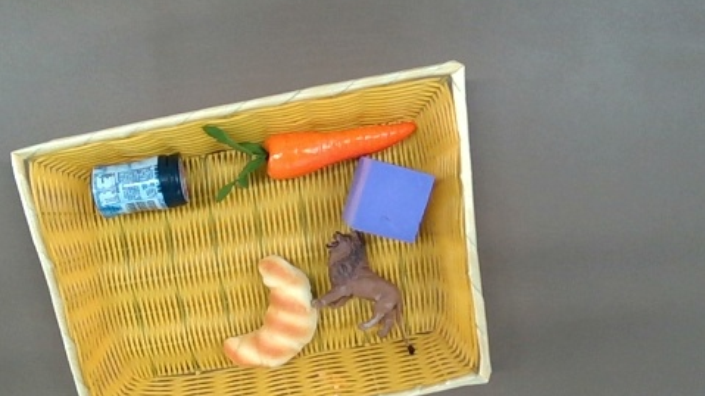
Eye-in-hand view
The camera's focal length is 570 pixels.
Which one is more distant from the lens: the purple block at pixel [387, 199] or the yellow basket at pixel [155, 287]? The yellow basket
In this picture, how far from the camera is the orange toy carrot at pixel [292, 155]? Approx. 510 mm
need width of the purple block at pixel [387, 199] Approx. 67 mm
What's the distance between the orange toy carrot at pixel [292, 155] and the yellow basket at pixel [155, 287]? Approx. 193 mm
